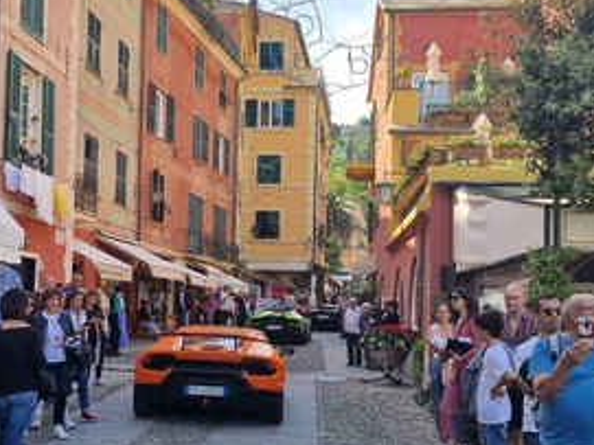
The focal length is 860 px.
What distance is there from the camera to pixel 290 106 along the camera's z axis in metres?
43.7

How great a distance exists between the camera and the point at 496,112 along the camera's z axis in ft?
49.1

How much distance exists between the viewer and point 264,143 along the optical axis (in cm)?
4355

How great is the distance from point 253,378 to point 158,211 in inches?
650

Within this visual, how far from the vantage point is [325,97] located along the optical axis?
46.0 m

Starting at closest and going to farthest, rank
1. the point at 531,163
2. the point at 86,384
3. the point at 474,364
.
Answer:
1. the point at 474,364
2. the point at 86,384
3. the point at 531,163

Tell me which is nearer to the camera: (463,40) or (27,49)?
(27,49)

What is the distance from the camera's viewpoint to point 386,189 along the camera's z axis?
23176 mm

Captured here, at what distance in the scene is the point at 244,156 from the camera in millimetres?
43321

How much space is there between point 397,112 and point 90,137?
1267 cm

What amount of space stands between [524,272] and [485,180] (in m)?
2.89

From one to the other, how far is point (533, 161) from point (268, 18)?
33.8 metres

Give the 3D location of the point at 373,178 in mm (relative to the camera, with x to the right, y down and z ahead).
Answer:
(2914, -1644, 33319)

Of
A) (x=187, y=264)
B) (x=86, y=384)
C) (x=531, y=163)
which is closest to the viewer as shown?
(x=86, y=384)

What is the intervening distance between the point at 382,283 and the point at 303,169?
12.9 metres

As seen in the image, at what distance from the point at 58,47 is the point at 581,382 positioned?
14.7 meters

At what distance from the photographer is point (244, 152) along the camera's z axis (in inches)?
1707

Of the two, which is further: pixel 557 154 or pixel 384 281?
pixel 384 281

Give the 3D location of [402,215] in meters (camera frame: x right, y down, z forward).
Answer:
(2.84, -0.15, 23.59)

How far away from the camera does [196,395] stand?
34.4 feet

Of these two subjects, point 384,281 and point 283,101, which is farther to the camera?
point 283,101

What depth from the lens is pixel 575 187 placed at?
40.3ft

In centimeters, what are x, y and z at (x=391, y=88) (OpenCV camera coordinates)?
(327, -465, 3073)
